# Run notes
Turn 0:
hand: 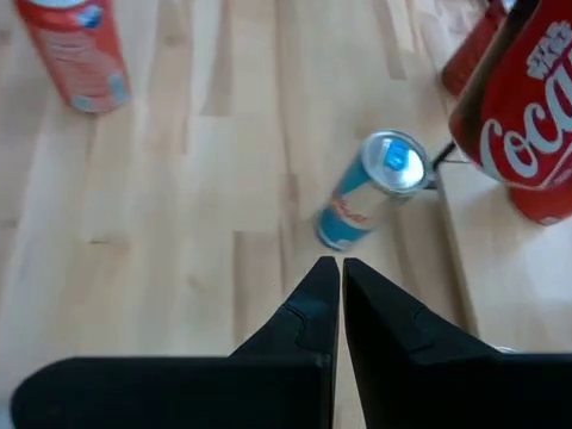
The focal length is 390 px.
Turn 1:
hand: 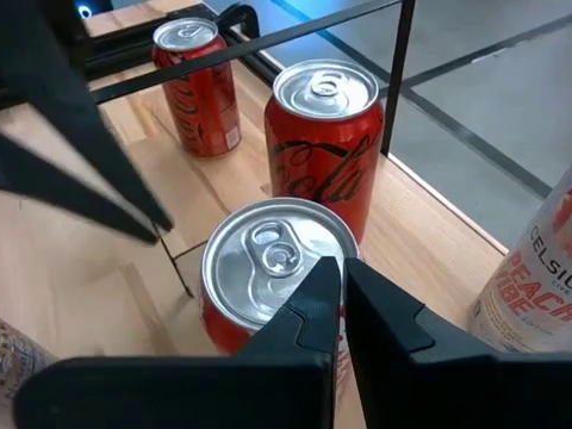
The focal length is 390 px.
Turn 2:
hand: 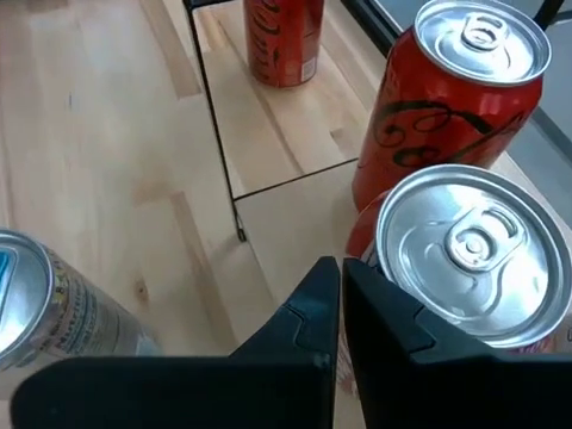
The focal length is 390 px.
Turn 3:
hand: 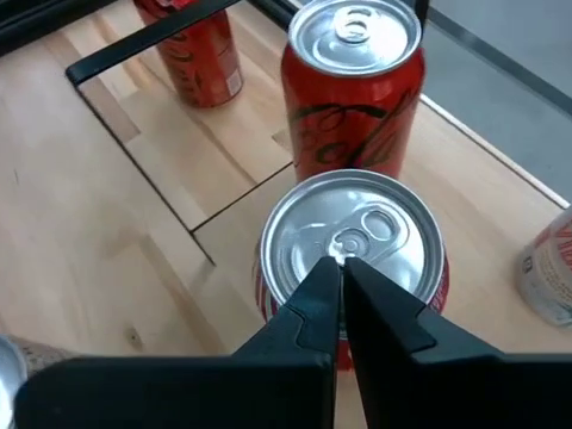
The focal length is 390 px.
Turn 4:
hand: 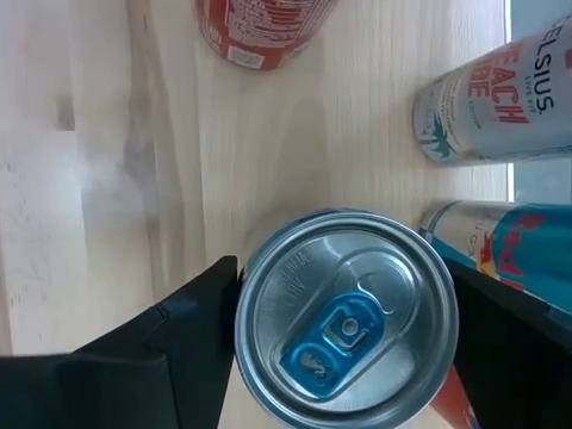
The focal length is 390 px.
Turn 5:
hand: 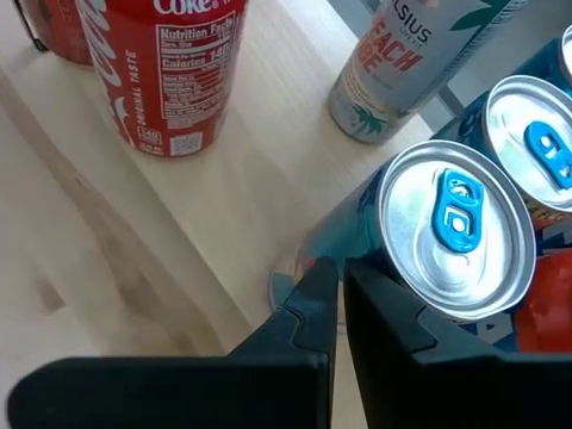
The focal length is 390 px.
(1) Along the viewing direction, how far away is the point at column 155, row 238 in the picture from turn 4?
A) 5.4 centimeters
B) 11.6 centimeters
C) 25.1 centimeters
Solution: C
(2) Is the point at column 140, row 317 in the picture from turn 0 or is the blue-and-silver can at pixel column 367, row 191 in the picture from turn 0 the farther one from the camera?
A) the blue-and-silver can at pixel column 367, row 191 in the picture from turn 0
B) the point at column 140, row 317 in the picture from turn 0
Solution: B
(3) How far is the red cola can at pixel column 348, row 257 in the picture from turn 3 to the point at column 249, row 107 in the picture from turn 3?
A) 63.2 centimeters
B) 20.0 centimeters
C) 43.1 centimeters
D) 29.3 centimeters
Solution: D
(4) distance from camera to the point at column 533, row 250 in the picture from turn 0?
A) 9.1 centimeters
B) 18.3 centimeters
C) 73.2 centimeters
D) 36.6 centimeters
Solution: D
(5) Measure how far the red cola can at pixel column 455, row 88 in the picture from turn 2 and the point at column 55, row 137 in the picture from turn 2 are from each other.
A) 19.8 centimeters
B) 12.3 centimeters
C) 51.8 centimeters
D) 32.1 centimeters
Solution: D
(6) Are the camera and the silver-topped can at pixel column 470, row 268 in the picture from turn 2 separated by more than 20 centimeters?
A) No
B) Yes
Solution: A
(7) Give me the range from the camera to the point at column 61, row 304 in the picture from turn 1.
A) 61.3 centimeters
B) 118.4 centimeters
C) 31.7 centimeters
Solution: C
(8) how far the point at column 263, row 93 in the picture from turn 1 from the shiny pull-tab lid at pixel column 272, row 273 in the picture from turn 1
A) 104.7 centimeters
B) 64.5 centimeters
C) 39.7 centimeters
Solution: C
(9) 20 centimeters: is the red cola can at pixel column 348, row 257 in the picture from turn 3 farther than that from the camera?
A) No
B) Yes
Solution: A
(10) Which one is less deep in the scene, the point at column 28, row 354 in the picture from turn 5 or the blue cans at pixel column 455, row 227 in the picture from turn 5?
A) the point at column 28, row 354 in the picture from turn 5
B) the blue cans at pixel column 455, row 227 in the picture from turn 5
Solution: B
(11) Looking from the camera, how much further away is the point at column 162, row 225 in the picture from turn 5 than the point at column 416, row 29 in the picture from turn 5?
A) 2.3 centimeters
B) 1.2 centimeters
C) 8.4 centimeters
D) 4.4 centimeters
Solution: C
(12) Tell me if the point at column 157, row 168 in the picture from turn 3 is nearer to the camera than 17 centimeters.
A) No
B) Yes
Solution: A
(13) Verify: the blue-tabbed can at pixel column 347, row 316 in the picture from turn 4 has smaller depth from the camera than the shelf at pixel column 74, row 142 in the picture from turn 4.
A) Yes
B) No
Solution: A
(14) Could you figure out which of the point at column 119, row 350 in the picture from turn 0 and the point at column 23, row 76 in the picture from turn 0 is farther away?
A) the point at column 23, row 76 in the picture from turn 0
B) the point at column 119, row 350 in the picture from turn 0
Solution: A
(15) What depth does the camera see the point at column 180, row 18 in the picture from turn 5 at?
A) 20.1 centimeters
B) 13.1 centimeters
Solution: B
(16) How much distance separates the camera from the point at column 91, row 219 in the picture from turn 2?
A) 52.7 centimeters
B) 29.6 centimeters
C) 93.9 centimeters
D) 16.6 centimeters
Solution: B
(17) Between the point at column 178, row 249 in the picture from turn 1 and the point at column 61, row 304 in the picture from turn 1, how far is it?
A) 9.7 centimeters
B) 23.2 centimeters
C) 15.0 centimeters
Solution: A
